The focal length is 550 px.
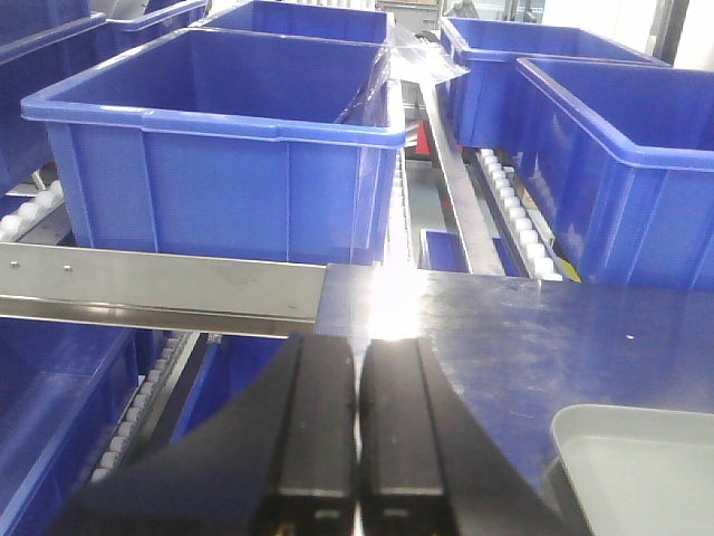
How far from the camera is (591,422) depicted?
0.347 meters

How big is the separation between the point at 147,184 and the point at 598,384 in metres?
0.425

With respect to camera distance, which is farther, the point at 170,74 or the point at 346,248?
the point at 170,74

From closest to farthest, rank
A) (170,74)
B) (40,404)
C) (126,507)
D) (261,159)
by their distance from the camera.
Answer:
(126,507), (261,159), (170,74), (40,404)

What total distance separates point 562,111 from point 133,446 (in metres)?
0.953

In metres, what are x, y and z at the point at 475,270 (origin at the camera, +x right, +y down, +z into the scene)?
(0.131, 0.029, 0.576)

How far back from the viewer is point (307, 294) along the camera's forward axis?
0.597 meters

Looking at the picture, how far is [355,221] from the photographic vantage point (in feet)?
1.824

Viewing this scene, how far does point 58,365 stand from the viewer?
120.6cm

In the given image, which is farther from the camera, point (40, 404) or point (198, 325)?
point (40, 404)

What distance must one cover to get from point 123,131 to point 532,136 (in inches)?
21.07

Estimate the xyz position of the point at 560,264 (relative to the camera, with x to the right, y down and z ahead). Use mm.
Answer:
(235, 24, 626)

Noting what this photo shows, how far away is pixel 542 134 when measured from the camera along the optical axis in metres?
0.746

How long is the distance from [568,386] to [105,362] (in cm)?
87.3

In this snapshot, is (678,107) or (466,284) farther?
(678,107)

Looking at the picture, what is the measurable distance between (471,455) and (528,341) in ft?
1.311

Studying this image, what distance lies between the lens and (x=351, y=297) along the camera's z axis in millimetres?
499

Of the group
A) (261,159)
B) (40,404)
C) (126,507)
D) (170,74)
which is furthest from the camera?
(40,404)

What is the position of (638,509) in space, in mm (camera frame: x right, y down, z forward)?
(153, 142, 299)

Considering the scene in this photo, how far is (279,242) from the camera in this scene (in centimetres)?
57.3

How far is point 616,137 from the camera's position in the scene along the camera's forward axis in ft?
1.735

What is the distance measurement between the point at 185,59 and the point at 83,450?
665 millimetres

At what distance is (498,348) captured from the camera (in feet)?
1.442
